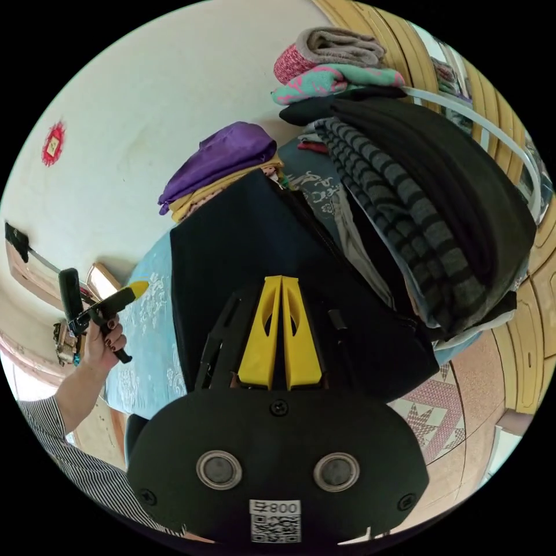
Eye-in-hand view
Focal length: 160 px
Tell me the distance from the viewpoint to the point at (x=229, y=356). In millimetres, please. Digits only.
66
Guess how far the point at (x=314, y=353) is from the lens. In millimetres, please. Digits only.
69
Quick one: depth of the point at (x=248, y=359) in millimetres? Digits only.
66
